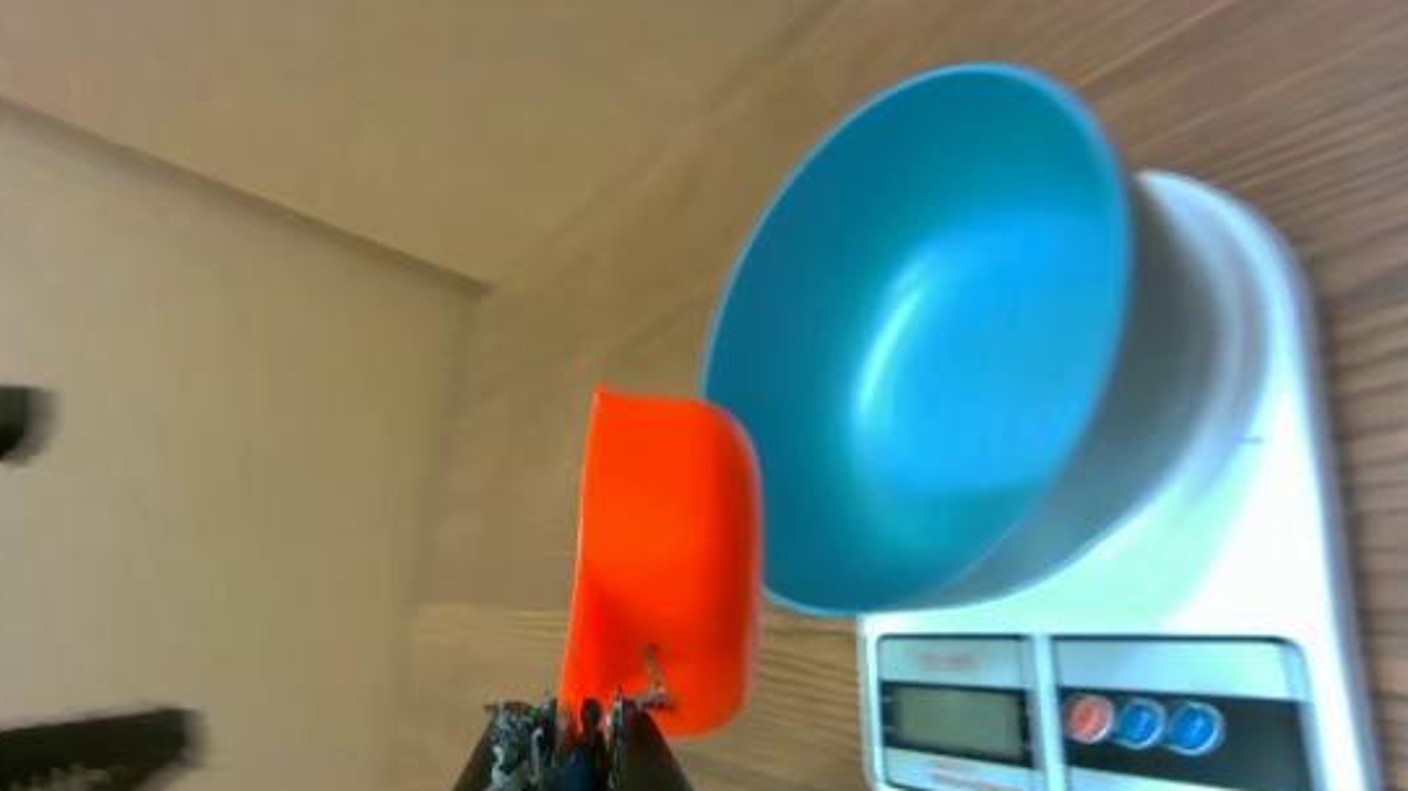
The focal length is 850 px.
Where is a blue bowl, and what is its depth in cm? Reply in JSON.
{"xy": [922, 318], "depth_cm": 31.8}
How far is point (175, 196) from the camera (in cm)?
89.1
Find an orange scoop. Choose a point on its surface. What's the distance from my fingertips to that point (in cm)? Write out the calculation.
Where the fingertips would meet: pixel (597, 751), depth ≈ 9.5 cm
Orange scoop: pixel (672, 506), depth ≈ 12.6 cm
Ahead = object depth - fingertip depth = 12.6 - 9.5 = 3.1 cm
Right of the fingertips ≈ 1.1 cm
Down from the fingertips ≈ -2.5 cm
Straight-line distance = √(ahead² + right² + down²) = √(3.1² + 1.1² + (-2.5)²) = 4.1 cm
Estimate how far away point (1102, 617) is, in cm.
25.1
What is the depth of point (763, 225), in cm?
31.6
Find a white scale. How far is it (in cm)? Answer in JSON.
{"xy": [1117, 714], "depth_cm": 24.4}
